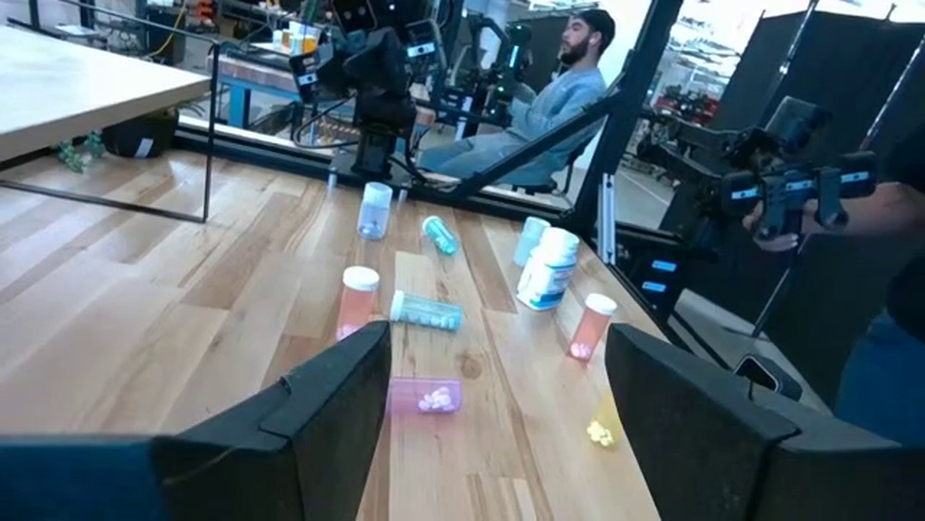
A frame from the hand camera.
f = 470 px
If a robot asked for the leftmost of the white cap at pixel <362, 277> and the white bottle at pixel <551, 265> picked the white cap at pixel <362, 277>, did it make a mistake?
No.

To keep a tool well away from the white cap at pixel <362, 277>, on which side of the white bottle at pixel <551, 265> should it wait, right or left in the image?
Right.

